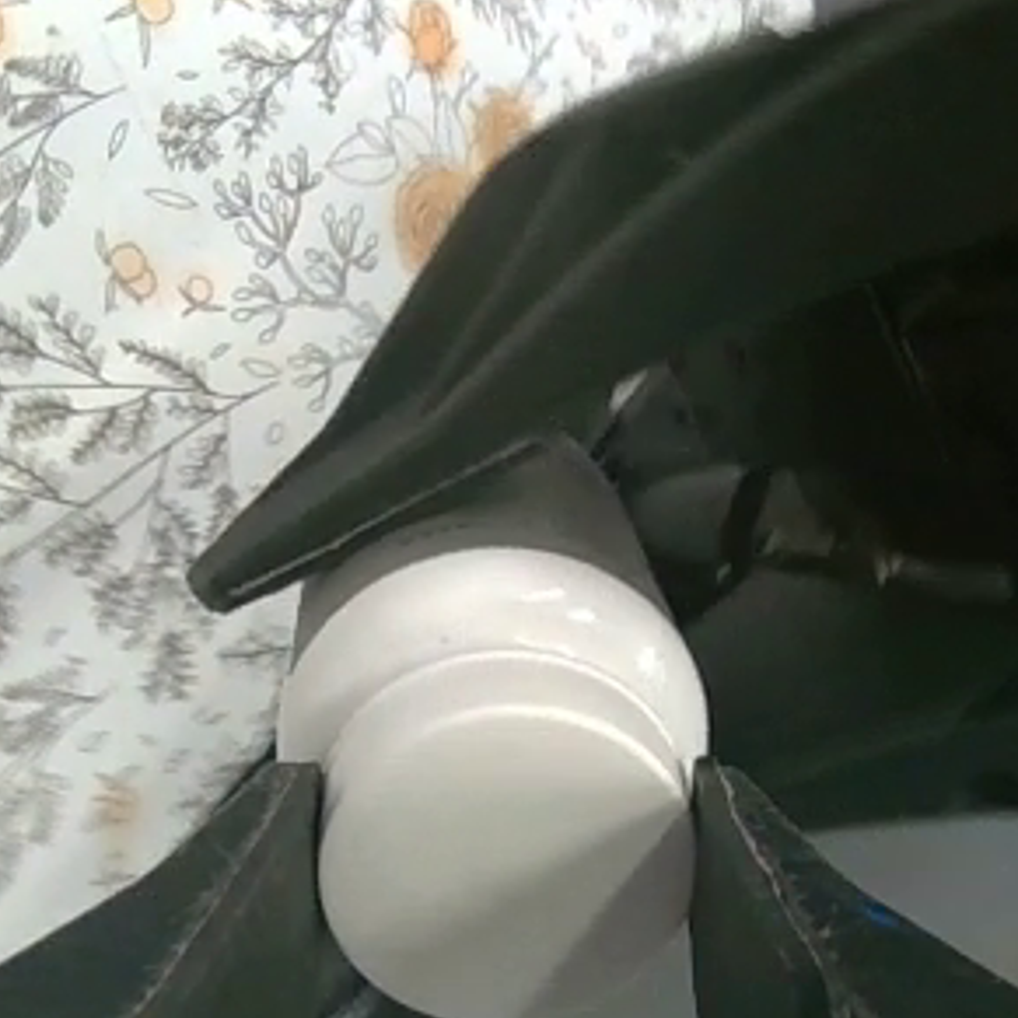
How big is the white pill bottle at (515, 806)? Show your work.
True size ≈ 5.8 cm
Edges: (392, 534), (602, 996)
Apparent size = √((602 - 392)² + (996 - 534)²) = 507 px
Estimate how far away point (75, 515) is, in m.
0.324
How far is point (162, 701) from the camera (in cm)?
34.0
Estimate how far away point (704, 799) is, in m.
0.134
